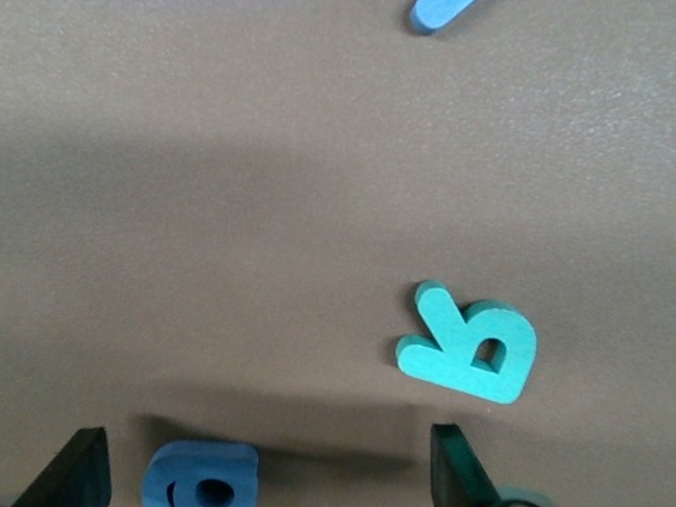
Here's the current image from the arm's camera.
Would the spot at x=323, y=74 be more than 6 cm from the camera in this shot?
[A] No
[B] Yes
B
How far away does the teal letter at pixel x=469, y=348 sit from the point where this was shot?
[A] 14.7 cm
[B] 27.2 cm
A
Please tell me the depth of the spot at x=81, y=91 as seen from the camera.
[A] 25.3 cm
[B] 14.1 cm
B
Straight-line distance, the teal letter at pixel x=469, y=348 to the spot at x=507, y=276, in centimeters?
2.2 cm.
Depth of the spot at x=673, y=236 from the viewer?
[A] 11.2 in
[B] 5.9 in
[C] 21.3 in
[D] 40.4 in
B
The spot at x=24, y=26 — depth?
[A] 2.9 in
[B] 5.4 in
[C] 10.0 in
B
